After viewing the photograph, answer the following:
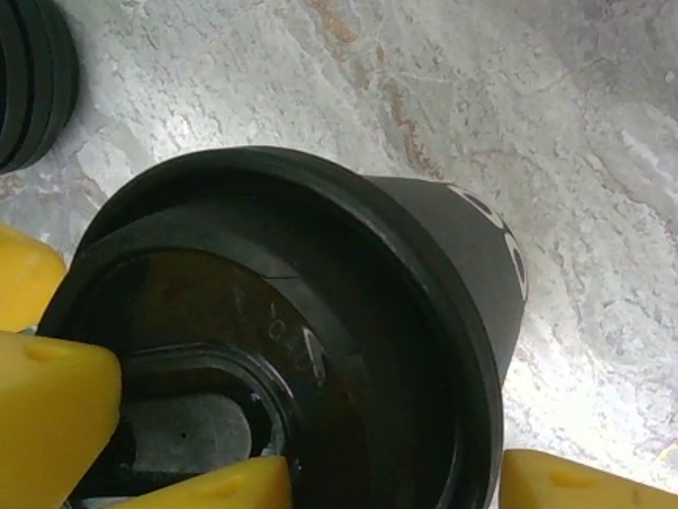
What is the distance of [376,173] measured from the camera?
0.21m

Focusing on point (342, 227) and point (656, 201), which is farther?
point (656, 201)

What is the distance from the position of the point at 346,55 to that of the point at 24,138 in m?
0.13

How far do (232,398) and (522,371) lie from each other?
0.430 feet

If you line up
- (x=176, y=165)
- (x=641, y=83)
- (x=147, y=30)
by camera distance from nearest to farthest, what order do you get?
(x=176, y=165) → (x=641, y=83) → (x=147, y=30)

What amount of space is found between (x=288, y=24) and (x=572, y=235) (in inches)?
4.73

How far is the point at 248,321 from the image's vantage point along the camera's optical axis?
9.0cm

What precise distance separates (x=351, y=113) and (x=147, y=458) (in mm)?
139

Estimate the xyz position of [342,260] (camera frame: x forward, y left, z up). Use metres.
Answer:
(0.088, -0.001, -0.001)

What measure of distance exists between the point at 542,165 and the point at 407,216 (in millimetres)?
106

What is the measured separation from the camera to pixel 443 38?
0.623 feet

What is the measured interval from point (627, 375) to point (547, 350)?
2.5 centimetres

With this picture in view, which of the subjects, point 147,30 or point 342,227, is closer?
point 342,227

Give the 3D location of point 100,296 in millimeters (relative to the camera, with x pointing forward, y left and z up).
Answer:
(104, 39, -7)

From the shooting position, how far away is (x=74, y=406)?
0.09 meters

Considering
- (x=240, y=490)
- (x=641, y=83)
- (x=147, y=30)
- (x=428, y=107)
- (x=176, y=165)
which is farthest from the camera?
(x=147, y=30)

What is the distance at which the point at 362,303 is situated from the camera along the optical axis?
0.09 m

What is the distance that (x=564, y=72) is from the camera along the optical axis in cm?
17.5

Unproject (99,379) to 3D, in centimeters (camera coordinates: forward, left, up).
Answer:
(9.8, 3.7, -1.9)

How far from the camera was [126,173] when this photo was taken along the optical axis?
0.26m

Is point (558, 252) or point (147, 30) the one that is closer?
point (558, 252)

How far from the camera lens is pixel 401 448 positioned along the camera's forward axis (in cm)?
8.3

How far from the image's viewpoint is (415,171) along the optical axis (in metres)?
0.20
